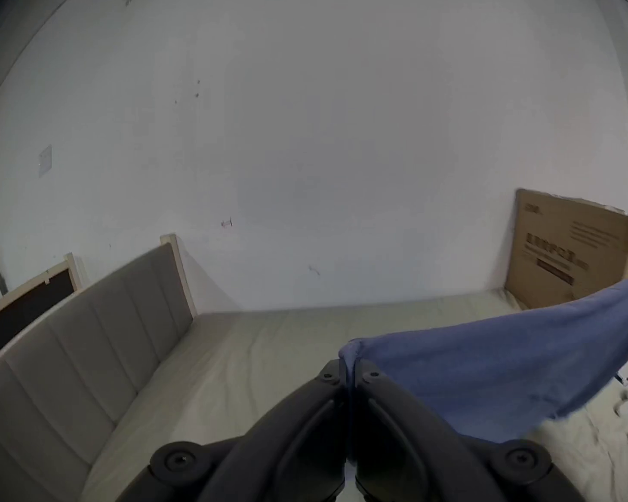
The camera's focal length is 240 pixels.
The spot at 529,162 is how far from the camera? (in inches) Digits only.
30.5
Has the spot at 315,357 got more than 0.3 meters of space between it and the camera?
yes
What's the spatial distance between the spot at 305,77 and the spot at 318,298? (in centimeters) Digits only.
88.4
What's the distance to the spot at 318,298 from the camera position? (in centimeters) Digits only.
101.8
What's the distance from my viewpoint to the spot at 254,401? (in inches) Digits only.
22.0
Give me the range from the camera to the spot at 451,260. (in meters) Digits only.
0.941
